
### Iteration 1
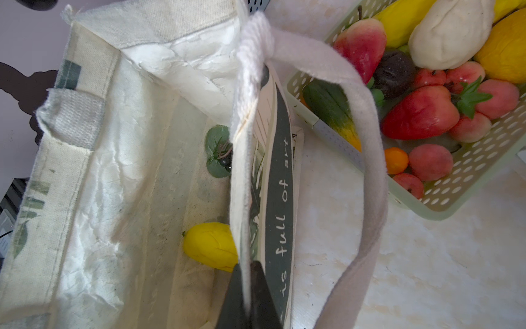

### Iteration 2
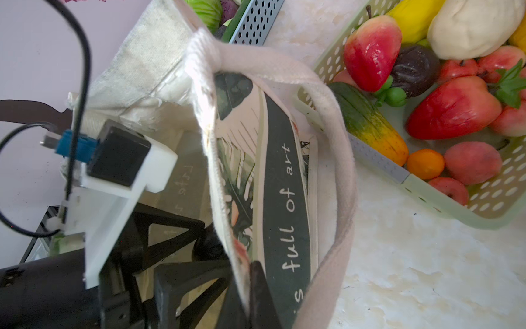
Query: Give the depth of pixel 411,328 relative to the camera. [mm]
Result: Roughly 234 millimeters
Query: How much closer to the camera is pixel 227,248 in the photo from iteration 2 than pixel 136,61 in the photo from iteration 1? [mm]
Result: 75 millimeters
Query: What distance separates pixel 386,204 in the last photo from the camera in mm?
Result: Roughly 266 millimeters
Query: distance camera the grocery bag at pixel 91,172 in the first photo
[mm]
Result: Roughly 148 millimeters
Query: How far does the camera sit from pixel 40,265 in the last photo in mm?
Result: Roughly 136 millimeters
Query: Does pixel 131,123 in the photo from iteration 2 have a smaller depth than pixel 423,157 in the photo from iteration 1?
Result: Yes
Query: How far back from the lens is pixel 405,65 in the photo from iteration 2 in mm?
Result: Roughly 239 millimeters
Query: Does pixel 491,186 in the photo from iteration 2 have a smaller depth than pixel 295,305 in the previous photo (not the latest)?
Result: Yes
